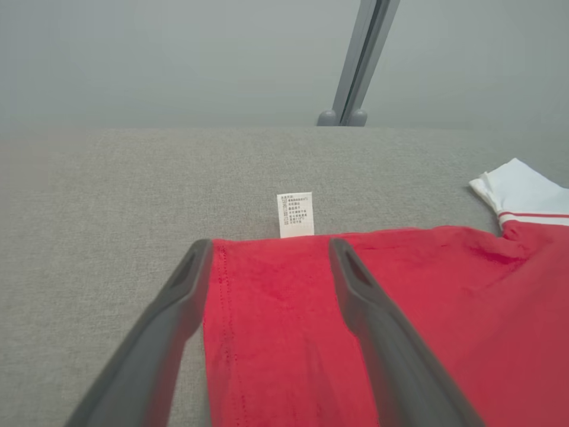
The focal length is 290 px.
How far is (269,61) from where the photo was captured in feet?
1.779

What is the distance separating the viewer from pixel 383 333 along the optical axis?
69 millimetres

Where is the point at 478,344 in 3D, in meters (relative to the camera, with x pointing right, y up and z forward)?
(0.119, -0.080, 0.173)

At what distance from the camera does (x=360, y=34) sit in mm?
543

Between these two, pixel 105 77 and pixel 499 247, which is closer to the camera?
pixel 499 247

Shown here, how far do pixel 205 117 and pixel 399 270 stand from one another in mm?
514

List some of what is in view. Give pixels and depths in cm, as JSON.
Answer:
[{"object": "label", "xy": [295, 214], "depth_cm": 21.5}]

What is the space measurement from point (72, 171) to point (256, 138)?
0.180 meters

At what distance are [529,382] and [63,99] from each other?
2.358ft

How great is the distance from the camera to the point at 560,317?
19.0 cm

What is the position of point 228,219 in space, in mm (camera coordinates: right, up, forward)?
(-44, -5, 231)

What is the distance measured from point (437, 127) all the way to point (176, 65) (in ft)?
1.968

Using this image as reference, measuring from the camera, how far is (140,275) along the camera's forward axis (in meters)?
0.189

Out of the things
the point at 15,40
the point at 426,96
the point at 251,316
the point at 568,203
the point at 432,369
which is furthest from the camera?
the point at 426,96

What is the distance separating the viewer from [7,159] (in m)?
0.258

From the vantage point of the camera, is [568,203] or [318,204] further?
[568,203]

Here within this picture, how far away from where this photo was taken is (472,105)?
27.16 inches

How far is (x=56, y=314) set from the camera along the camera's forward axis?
0.545 feet
